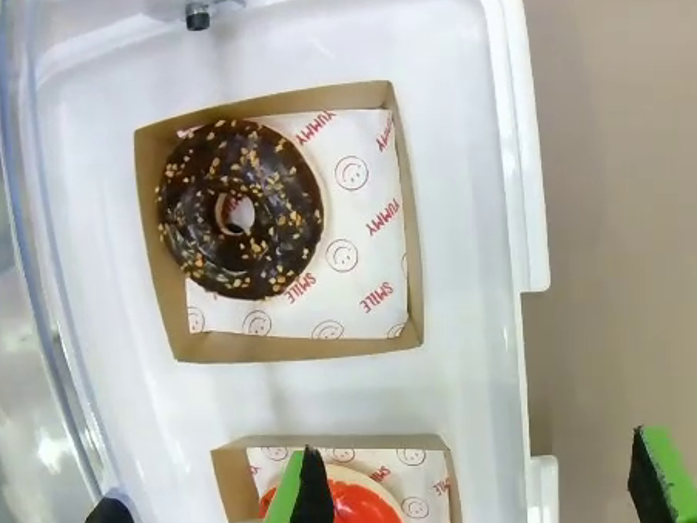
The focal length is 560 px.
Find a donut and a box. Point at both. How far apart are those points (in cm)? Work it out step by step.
Donut: pixel (238, 193), depth ≈ 26.5 cm
Box: pixel (156, 139), depth ≈ 26.3 cm
Offset across the image ≈ 5.7 cm
Depth offset = 26.5 − 26.3 = 0.2 cm
Straight-line distance = √(offset across the image² + depth offset²) = √(5.7² + 0.2²) = 5.7 cm
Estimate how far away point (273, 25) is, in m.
0.263
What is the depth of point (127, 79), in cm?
27.7
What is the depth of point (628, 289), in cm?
29.9
